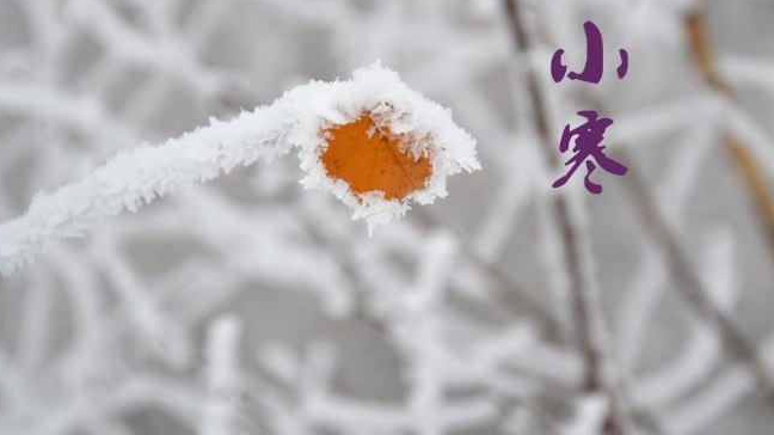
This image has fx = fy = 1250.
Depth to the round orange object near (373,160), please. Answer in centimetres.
About 23.4cm.

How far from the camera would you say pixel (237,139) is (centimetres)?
About 23.9cm.

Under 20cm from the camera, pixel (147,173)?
No.

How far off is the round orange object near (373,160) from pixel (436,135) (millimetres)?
About 13mm.

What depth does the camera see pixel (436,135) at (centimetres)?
About 23.6cm.

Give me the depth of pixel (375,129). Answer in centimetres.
About 23.4cm.

